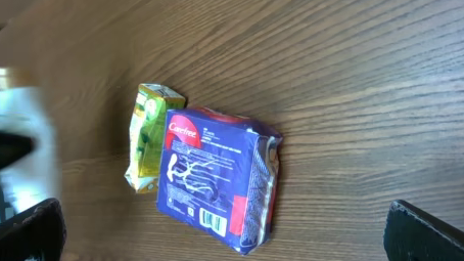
Estimate how much forward motion is left before the fingertips come level with the blue-purple packet @ (220, 158). I need it in inches.
about 7.6 inches
Would the tool's pointing direction hit within 2 inches of the blue-purple packet @ (220, 158)? Return a boolean.
false
